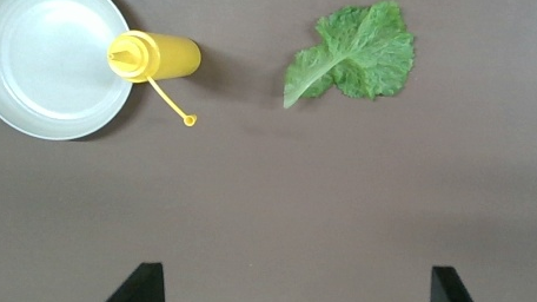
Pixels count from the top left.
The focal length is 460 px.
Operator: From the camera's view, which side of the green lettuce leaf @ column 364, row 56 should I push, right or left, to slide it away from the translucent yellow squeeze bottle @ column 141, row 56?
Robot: Left.
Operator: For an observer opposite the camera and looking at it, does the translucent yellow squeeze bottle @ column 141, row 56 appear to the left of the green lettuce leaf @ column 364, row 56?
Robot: No.
